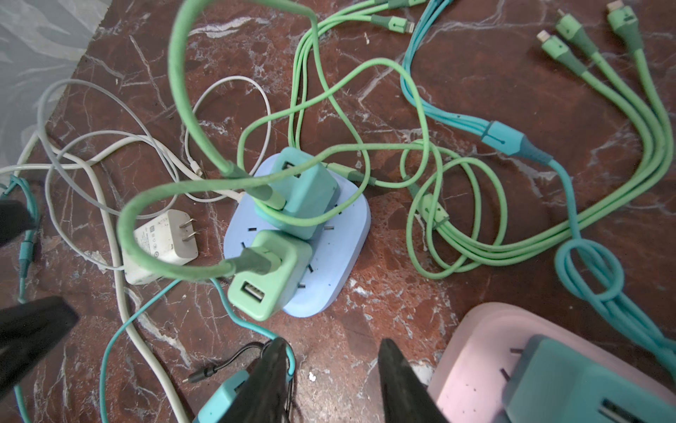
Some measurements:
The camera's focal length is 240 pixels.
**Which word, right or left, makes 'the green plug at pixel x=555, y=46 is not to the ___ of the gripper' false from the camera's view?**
Right.

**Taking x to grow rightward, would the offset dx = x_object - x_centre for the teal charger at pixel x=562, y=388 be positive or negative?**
Positive.

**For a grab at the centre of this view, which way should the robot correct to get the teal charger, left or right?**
Right.

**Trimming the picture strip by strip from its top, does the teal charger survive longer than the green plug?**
Yes.

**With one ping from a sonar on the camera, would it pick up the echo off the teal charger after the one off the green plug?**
No.

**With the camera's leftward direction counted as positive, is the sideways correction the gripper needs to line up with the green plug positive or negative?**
Negative.

